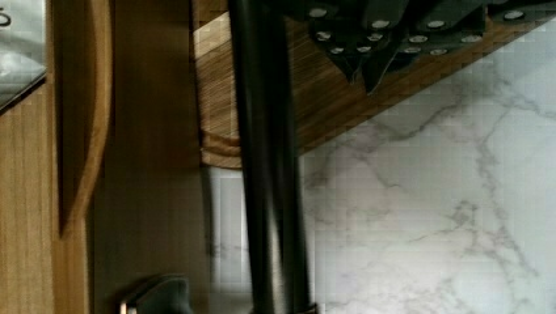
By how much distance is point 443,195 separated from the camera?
0.209 metres

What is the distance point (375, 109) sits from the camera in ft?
0.699

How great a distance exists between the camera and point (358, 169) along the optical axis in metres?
0.219

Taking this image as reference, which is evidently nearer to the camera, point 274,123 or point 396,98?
point 274,123

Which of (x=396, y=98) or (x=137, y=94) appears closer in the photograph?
(x=137, y=94)

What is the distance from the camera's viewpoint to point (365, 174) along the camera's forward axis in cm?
21.8

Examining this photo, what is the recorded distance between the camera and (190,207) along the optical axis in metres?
0.198

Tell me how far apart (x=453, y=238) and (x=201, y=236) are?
0.420ft

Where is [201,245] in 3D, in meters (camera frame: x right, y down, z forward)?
(-0.042, 0.047, 0.206)

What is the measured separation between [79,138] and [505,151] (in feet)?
0.633

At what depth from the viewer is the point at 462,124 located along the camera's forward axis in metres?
0.211

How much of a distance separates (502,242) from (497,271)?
0.047 ft

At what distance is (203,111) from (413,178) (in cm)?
11.9

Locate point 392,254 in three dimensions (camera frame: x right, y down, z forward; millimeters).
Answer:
(57, 53, 211)

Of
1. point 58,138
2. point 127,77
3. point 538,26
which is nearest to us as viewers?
point 58,138

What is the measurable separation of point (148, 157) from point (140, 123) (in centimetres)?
1.4

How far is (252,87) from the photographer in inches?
5.73

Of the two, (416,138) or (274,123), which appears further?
(416,138)

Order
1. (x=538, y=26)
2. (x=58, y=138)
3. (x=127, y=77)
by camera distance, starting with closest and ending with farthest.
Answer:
(x=58, y=138) → (x=127, y=77) → (x=538, y=26)

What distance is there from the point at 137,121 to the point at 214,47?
0.270 ft

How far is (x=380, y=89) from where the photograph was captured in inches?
8.22

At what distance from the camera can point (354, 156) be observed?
0.220 m

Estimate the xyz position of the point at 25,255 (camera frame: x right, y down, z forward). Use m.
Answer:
(-0.136, 0.055, 0.214)
